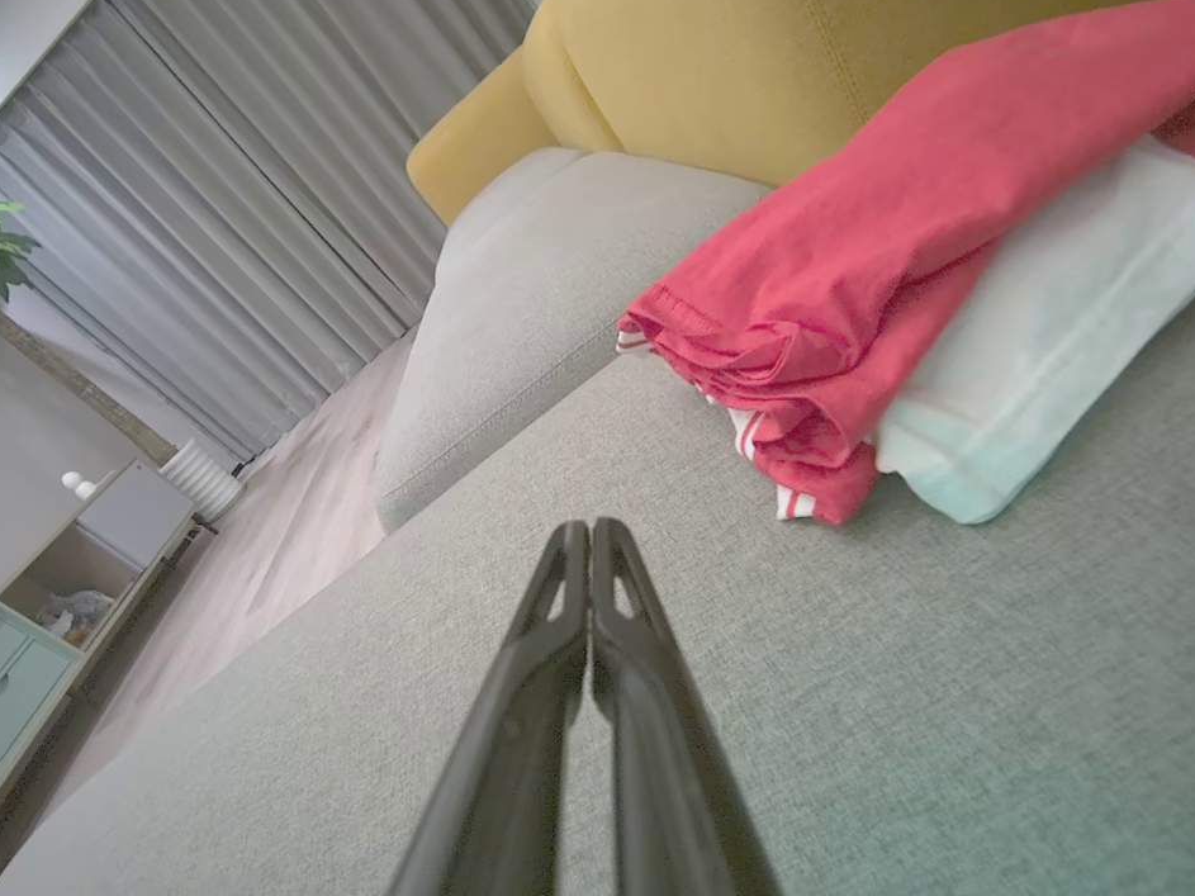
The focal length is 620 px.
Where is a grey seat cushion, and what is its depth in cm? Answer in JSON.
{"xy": [330, 702], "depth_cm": 31.0}
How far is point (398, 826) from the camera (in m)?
0.220
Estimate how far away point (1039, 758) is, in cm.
12.9
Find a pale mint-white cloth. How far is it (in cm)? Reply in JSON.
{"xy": [1038, 351], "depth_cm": 17.5}
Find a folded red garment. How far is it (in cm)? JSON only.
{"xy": [911, 224], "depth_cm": 18.8}
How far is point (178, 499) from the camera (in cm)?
279.1
